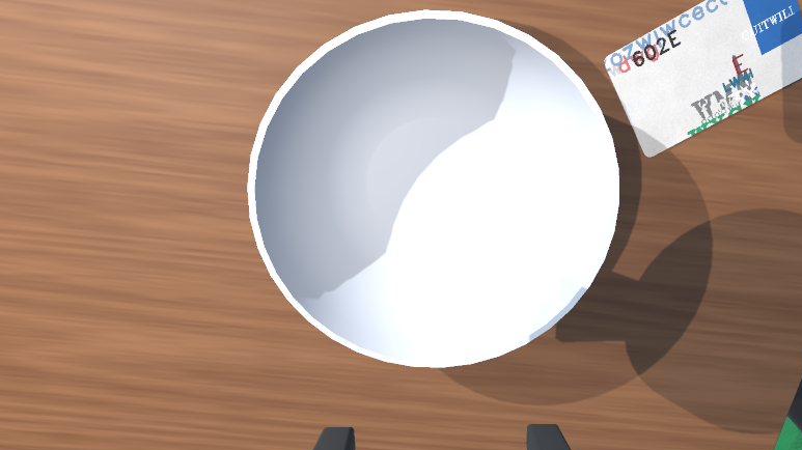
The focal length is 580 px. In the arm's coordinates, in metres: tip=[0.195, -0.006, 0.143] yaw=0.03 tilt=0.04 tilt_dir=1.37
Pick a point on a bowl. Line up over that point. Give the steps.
Bowl: pixel (434, 189)
Going straight down, the gripper lands at: (434, 194)
Offset right in the picture ≈ 0.000 m
Offset up in the picture ≈ 0.002 m
Picture right, in the arm's axes = (cos(yaw), sin(yaw)) = (cos(0.03), sin(0.03)) = (1.000, 0.030)
Picture up, in the arm's axes = (-sin(yaw), cos(yaw)) = (-0.030, 1.000)
Move = offset right * picture right + offset up * picture up = 0.000 * (1.000, 0.030) + 0.002 * (-0.030, 1.000) = (0.000, 0.002) m
Goal = tip + move = (0.195, -0.006) + (0.000, 0.002) = (0.195, -0.004) m
Length of the move = sqrt(0.000^2 + 0.002^2) = 0.002 m
Lined up to begin with (within 0.02 m)? 0.002 < 0.02, so yes
